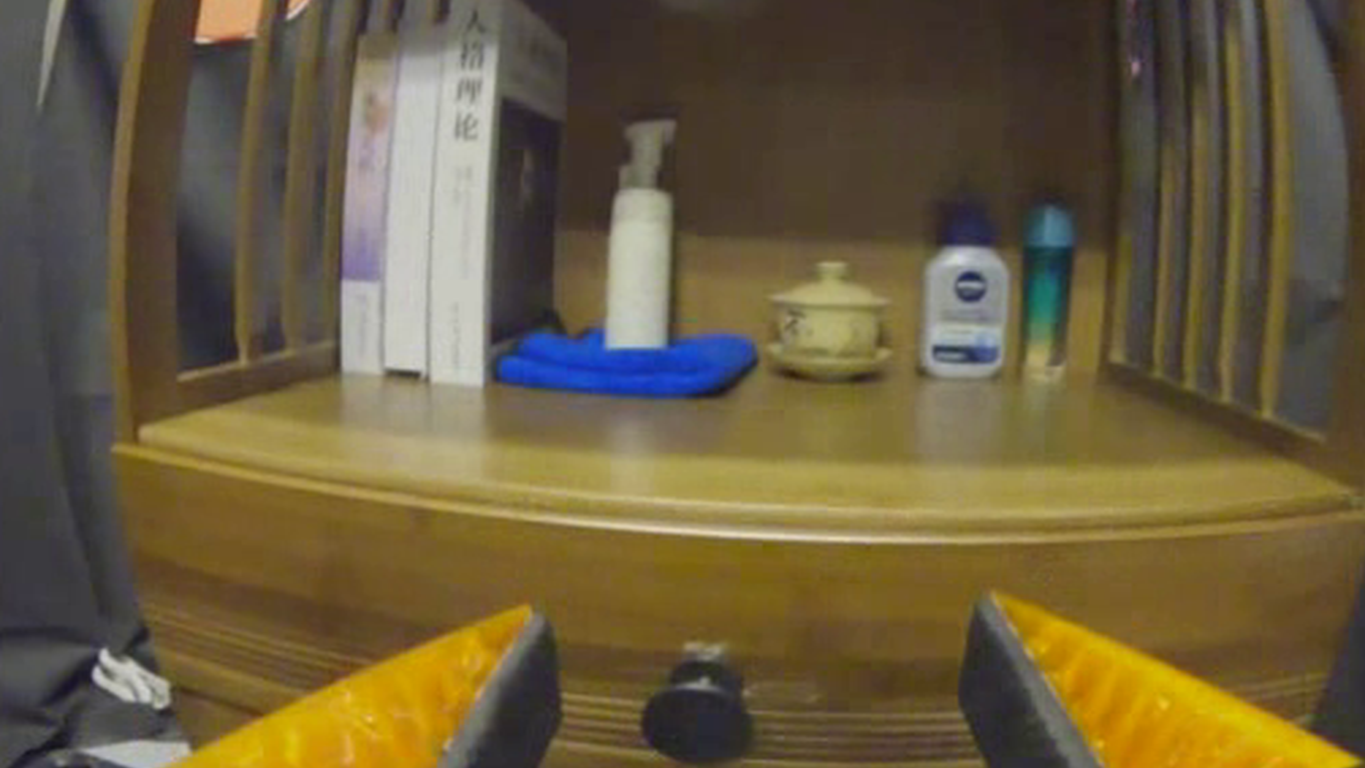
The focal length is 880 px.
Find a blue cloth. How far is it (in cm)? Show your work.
Location: (674, 370)
Opposite edges: (495, 362), (750, 367)
Apparent size = √((750 − 495)² + (367 − 362)²) = 255 px
Actual size ≈ 16.6 cm
Depth = focal length × actual size ÷ apparent size = 880 × 16.6 ÷ 255 = 57.3 cm
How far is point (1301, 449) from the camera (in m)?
0.357
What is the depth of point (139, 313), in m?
0.324
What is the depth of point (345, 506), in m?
0.302
